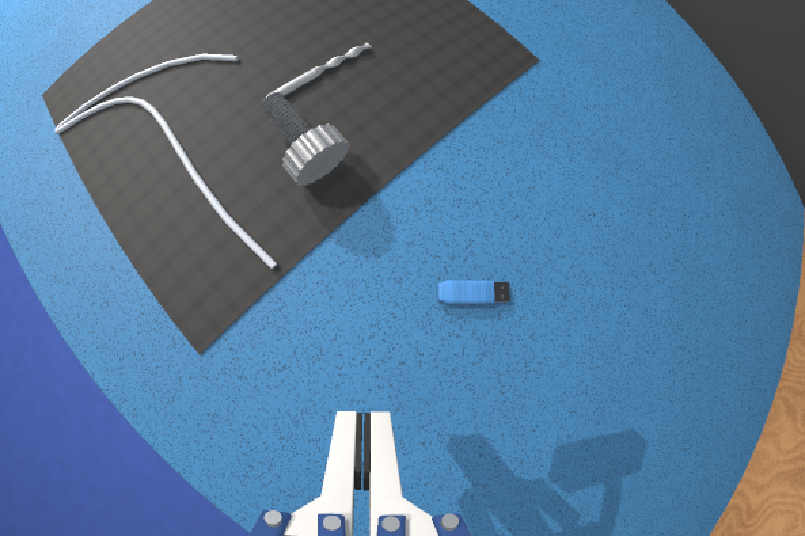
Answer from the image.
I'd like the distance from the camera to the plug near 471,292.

214 mm

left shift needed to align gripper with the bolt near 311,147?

Yes

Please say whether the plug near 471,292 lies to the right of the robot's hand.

Yes

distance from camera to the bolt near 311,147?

184 mm

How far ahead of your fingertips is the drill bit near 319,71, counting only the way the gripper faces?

167 mm

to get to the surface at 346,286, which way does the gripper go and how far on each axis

11 mm to the left, 10 mm up, 103 mm forward

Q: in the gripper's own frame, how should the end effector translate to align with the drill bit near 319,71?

33 mm to the left, 147 mm up

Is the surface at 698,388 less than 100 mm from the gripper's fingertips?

No

